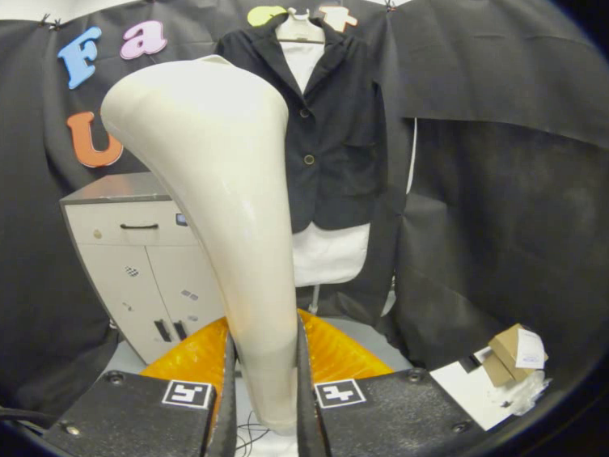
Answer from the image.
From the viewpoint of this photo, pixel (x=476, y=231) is 34.3 in away.
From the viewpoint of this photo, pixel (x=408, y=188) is 47.6 in away.
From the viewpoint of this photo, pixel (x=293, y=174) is 22.8 in away.
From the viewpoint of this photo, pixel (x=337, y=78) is 20.9 in away.
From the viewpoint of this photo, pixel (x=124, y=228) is 21.1 in away.
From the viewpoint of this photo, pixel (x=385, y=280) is 53.7 in away.
